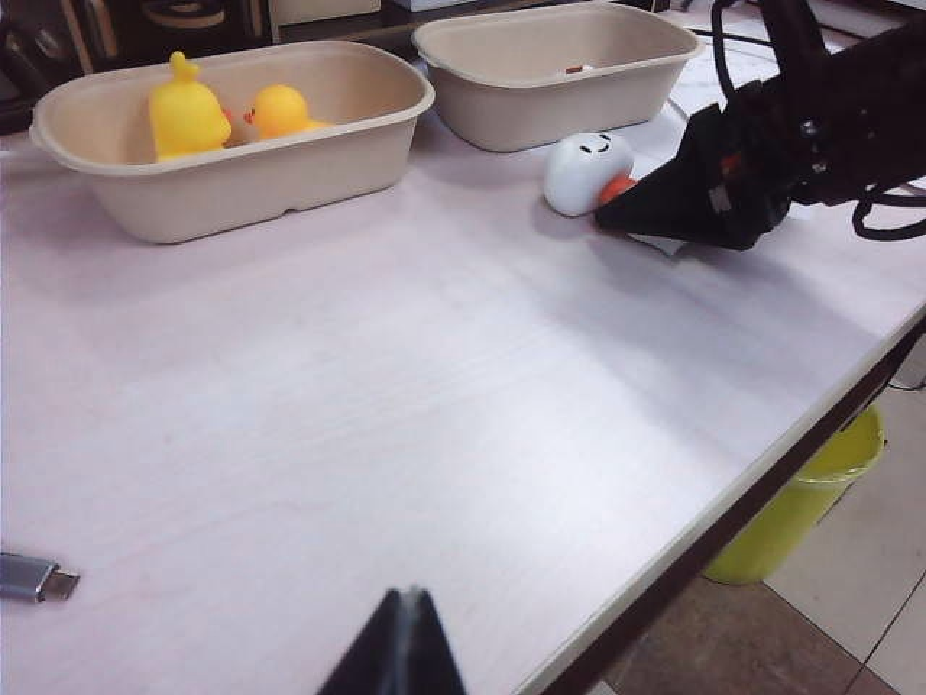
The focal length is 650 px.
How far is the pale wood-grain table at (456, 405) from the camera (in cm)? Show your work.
Physical size ≈ 31.9 cm
Edge pixels: (10, 405), (831, 405)
Size in pixels = 831 − 10 = 821 px
Depth = focal length × physical size / size in pixels = 650 × 31.9 / 821 = 25.3 cm
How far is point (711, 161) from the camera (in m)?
0.287
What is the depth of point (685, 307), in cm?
30.5
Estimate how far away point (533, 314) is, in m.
0.295
